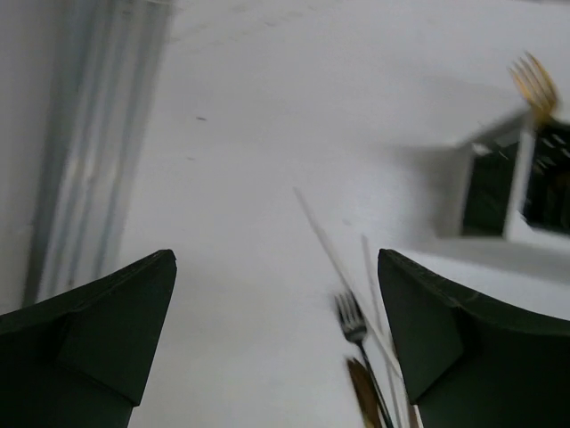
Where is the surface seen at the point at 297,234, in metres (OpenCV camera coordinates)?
(0.011, 0.018, 0.390)

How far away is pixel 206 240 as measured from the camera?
39.1cm

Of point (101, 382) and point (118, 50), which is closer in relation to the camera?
point (101, 382)

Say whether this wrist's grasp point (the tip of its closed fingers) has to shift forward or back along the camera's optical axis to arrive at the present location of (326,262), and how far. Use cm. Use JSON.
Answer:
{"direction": "forward", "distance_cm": 23.8}

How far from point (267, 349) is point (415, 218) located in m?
0.218

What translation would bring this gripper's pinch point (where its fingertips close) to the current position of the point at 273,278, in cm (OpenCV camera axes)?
(-0.9, 5.0, 23.8)

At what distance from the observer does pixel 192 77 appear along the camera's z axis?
404 mm

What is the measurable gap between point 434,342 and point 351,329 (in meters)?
0.303

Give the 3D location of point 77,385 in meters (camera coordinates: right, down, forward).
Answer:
(-0.049, 0.039, 0.081)

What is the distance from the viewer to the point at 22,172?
422 millimetres

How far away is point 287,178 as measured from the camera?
0.394 meters

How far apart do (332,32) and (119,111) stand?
270mm

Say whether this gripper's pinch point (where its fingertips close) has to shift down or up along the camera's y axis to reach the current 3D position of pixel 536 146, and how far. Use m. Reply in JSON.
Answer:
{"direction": "up", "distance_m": 0.071}

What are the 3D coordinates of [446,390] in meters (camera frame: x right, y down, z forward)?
(0.039, 0.042, 0.085)

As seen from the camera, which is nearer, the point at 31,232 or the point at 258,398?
the point at 258,398

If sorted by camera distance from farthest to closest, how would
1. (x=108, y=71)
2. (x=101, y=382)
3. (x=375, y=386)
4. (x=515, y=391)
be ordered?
1. (x=108, y=71)
2. (x=375, y=386)
3. (x=101, y=382)
4. (x=515, y=391)

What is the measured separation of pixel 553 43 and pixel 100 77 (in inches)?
21.26

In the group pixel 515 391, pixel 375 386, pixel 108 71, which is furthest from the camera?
pixel 108 71

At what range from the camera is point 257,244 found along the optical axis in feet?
1.279

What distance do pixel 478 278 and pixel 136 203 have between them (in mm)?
393

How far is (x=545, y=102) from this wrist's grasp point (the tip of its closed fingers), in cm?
23.4

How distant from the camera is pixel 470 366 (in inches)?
2.89

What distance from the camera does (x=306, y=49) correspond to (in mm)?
403

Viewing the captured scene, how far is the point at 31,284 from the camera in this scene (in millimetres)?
448

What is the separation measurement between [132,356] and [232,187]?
0.296 metres

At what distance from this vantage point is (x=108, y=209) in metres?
0.410

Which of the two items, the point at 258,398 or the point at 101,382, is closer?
the point at 101,382
